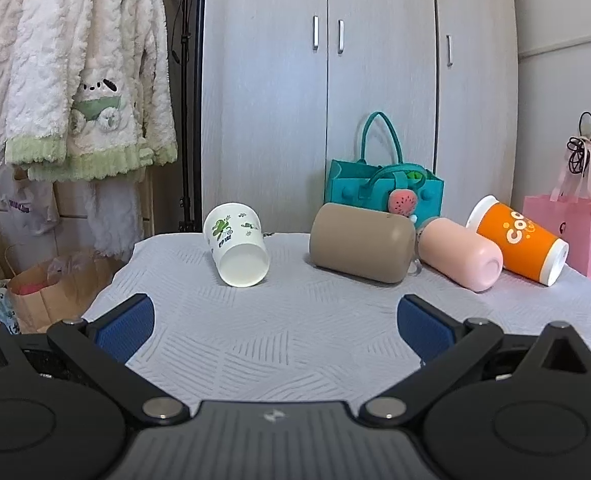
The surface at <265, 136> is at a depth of 100 centimeters.
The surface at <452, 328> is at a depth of 10 centimeters.
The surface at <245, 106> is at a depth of 97 centimeters.
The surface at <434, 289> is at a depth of 39 centimeters.
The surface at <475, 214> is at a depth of 47 centimeters.
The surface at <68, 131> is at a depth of 55 centimeters.
